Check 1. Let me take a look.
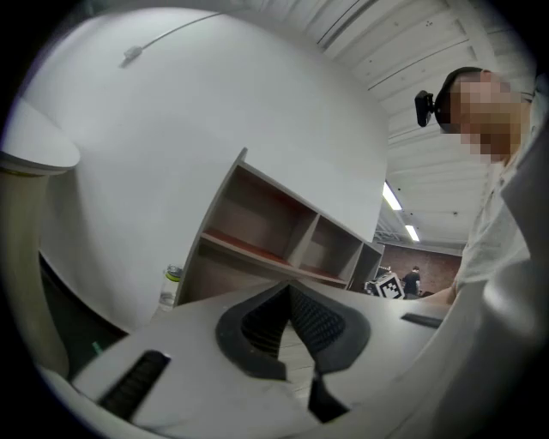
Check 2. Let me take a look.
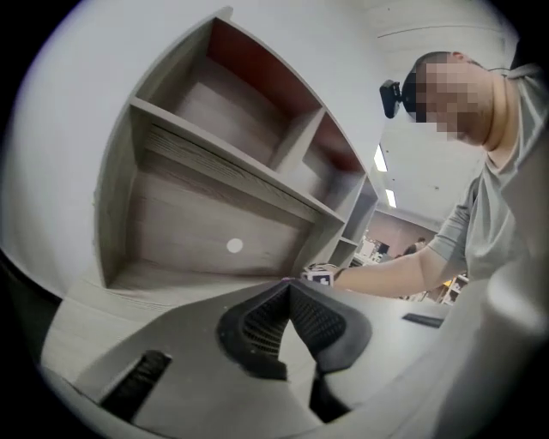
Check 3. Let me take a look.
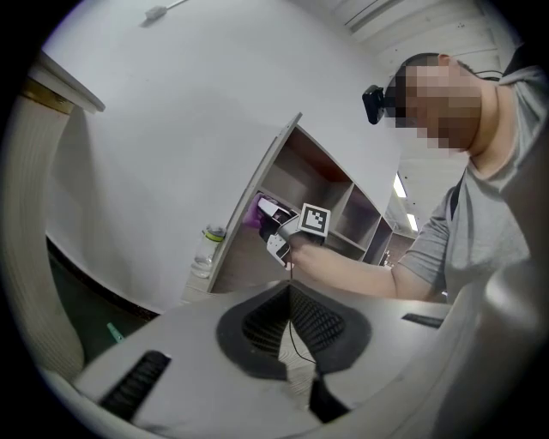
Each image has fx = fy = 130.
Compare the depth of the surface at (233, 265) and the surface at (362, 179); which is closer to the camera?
The surface at (233, 265)
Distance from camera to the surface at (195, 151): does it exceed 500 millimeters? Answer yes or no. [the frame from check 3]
No
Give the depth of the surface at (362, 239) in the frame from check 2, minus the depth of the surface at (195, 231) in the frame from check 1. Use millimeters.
1894 millimeters
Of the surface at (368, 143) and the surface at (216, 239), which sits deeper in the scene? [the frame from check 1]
The surface at (368, 143)
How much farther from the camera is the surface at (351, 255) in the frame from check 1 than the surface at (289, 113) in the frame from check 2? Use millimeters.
248 millimeters
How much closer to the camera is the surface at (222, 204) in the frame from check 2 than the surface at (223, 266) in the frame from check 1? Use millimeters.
113 millimeters
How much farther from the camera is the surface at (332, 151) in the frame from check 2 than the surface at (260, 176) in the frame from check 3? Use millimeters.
88 millimeters
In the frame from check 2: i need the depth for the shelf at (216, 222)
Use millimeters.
332 millimeters
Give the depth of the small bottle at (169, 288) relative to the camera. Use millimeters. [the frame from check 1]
345 millimeters
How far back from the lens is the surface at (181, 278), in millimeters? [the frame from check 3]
394 millimeters
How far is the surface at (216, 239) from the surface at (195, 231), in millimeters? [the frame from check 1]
149 millimeters
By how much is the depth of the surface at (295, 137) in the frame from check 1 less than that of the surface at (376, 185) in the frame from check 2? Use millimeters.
2729 millimeters
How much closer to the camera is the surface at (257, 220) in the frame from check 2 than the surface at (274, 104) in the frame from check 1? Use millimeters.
87 millimeters
